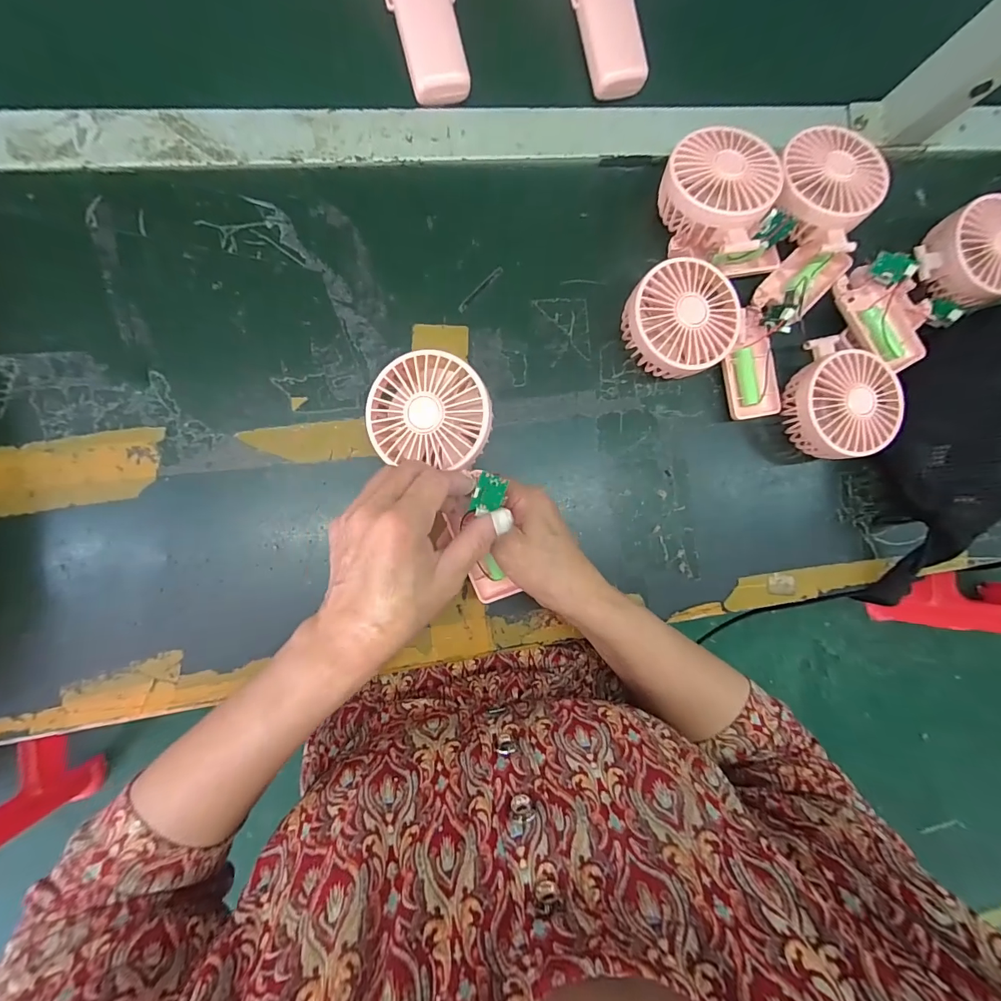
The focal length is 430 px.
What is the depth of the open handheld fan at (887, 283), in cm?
38.1
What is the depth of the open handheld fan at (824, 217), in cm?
36.5
